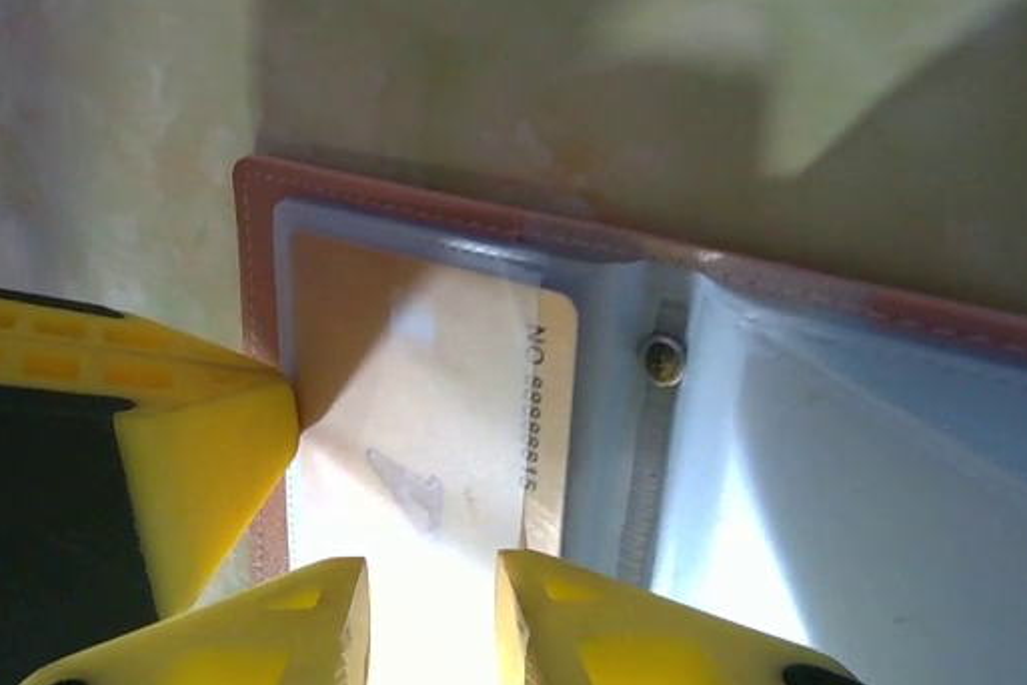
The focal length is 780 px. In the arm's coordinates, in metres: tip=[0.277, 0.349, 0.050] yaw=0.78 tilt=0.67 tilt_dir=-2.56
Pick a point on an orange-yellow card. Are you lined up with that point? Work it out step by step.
Orange-yellow card: at (433, 375)
Going straight down, the gripper lands at: (535, 498)
Offset right in the image ≈ -0.018 m
Offset up in the image ≈ 0.015 m
Image right, in the arm's axes = (cos(yaw), sin(yaw)) = (cos(0.78), sin(0.78)) = (0.711, 0.703)
Image up, in the arm's axes = (-sin(yaw), cos(yaw)) = (-0.703, 0.711)
Move = offset right × image right + offset up × image up = -0.018 × (0.711, 0.703) + 0.015 × (-0.703, 0.711) = (-0.023, -0.002) m
New position = tip + move = (0.277, 0.349) + (-0.023, -0.002) = (0.254, 0.347) m
Length of the move = √((-0.023)² + (-0.002)²) = 0.023 m
Lined up (within 0.02 m)? 0.023 ≥ 0.02, so no
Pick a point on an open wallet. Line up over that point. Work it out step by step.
Open wallet: at (259, 285)
Going straight down, the gripper lands at: (535, 498)
Offset right in the image ≈ -0.062 m
Offset up in the image ≈ 0.020 m
Image right, in the arm's axes = (cos(yaw), sin(yaw)) = (cos(0.78), sin(0.78)) = (0.711, 0.703)
Image up, in the arm's axes = (-sin(yaw), cos(yaw)) = (-0.703, 0.711)
Move = offset right × image right + offset up × image up = -0.062 × (0.711, 0.703) + 0.020 × (-0.703, 0.711) = (-0.058, -0.029) m
New position = tip + move = (0.277, 0.349) + (-0.058, -0.029) = (0.219, 0.320) m
Length of the move = √((-0.058)² + (-0.029)²) = 0.065 m
Already lined up (within 0.02 m)? 0.065 ≥ 0.02, so no
